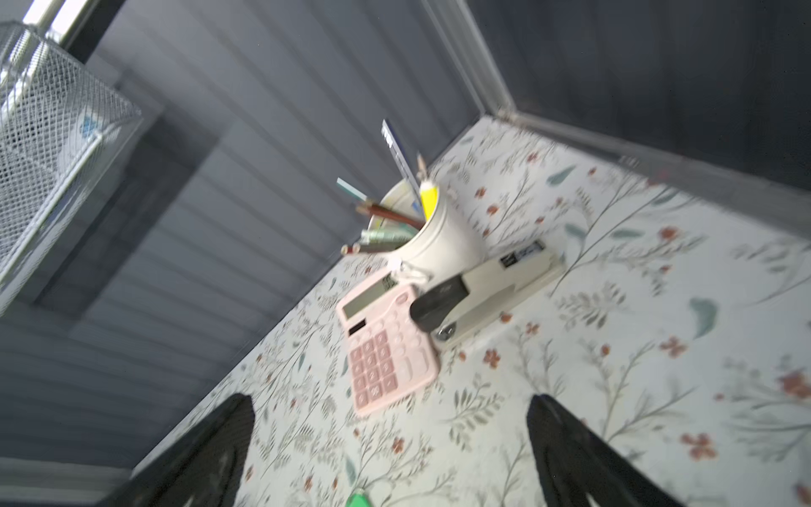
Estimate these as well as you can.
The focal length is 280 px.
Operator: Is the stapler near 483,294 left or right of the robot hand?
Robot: Right
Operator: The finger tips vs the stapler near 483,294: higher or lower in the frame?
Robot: Lower
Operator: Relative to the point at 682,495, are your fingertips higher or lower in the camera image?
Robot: Higher
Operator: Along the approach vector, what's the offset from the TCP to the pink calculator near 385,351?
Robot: 18.7 cm
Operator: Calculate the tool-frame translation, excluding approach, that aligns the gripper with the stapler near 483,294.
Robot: Right: 9.0 cm, down: 7.1 cm
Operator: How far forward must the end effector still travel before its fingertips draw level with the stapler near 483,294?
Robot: 15.9 cm
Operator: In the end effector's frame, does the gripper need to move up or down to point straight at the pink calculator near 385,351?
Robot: Down
